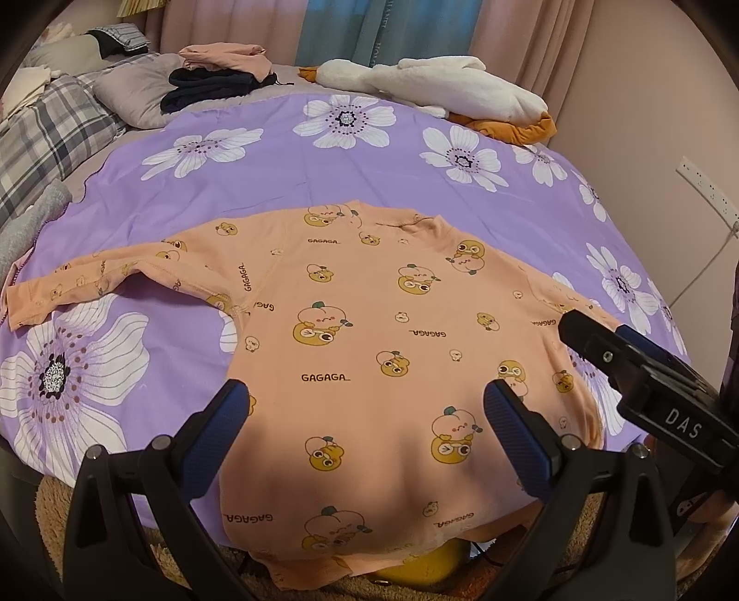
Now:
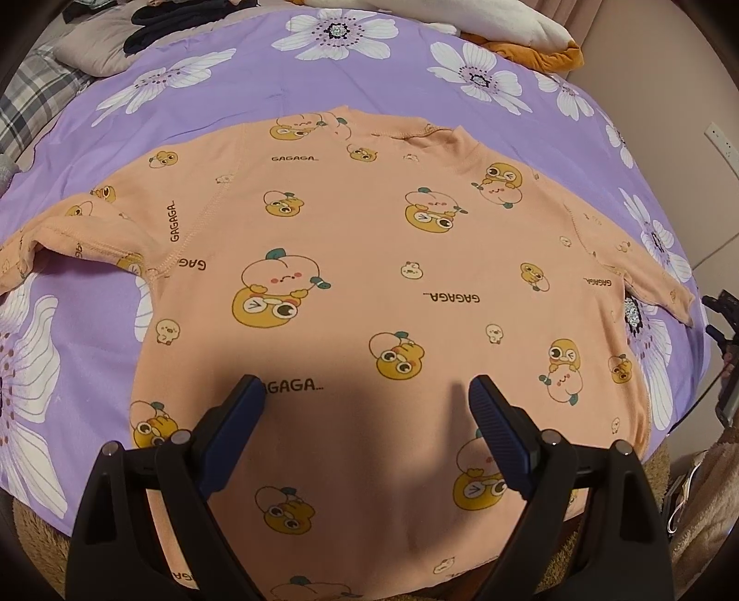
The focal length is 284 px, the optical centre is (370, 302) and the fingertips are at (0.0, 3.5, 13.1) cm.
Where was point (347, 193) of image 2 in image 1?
[360, 268]
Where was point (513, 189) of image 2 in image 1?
[477, 259]
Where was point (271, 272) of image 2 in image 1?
[316, 315]
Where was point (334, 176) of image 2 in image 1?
[351, 256]
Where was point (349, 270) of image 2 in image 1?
[364, 316]
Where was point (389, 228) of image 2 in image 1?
[387, 292]
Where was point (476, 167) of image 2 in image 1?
[449, 245]
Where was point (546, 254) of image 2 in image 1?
[499, 306]
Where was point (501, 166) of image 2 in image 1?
[469, 242]
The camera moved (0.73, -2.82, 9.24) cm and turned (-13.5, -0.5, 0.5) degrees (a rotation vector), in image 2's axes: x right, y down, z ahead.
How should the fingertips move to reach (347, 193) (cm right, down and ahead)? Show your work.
Same point in image 1: (360, 268)
Lens distortion: too large to triangulate
Estimated depth ~ 17.3 cm
Right of the camera ~ -1.5 cm
Down from the camera ~ -7.0 cm
Offset = (right, down, depth) - fingertips = (-1.5, -7.0, 17.3) - (0.0, 3.5, 13.1) = (-1.5, -10.5, 4.2) cm
Between the fingers? no
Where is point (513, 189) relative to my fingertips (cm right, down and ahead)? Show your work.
Same point in image 1: (477, 259)
Lens distortion: too large to triangulate
Estimated depth ~ 20.5 cm
Right of the camera ~ 12.1 cm
Down from the camera ~ -9.6 cm
Offset = (right, down, depth) - fingertips = (12.1, -9.6, 20.5) - (0.0, 3.5, 13.1) = (12.1, -13.1, 7.4) cm
Between the fingers? no
